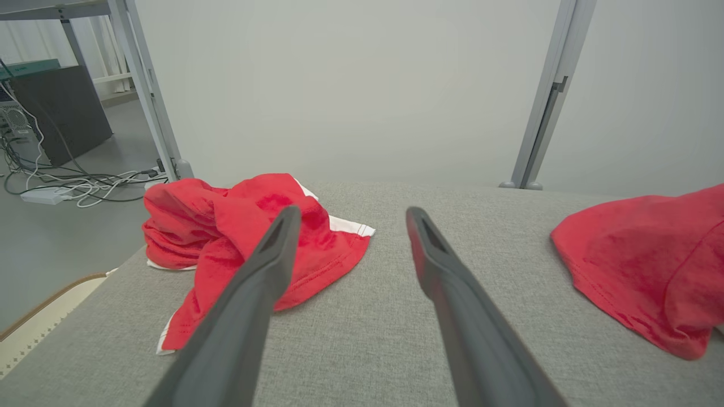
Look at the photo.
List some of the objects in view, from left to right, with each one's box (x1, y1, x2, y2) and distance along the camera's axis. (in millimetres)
1. black computer tower: [9, 66, 112, 166], 1350 mm
2. red cloth: [143, 174, 374, 350], 273 mm

